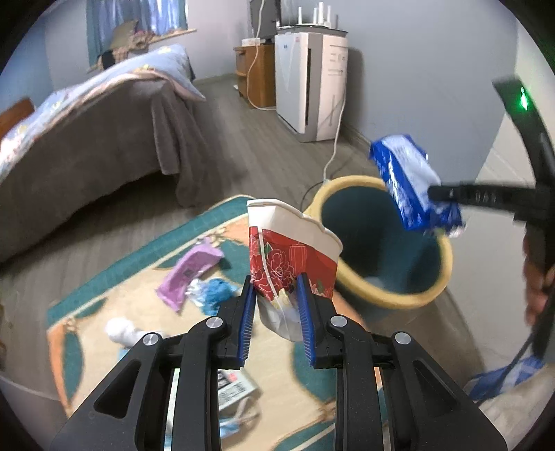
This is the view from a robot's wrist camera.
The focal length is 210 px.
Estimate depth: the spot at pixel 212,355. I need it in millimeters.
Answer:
Around 64 millimeters.
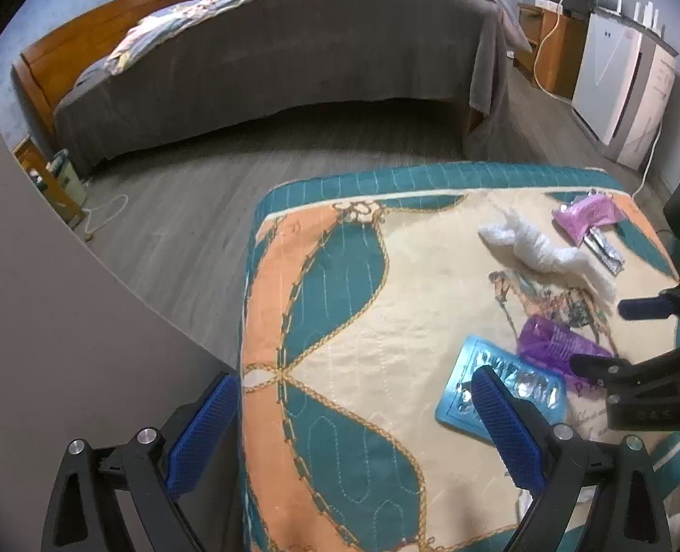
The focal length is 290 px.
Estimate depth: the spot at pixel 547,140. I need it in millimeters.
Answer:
Around 741 millimeters.
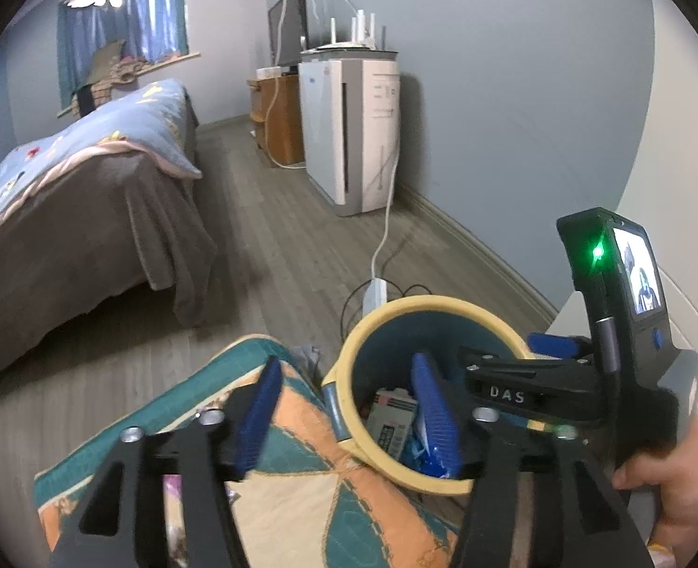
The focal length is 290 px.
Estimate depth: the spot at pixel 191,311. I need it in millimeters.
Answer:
Around 673 millimeters.
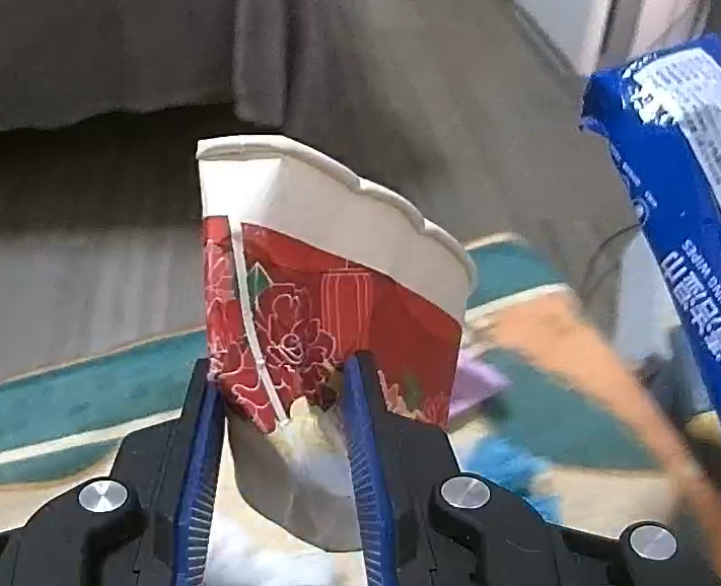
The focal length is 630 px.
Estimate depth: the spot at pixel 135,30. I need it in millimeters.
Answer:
Around 629 millimeters.
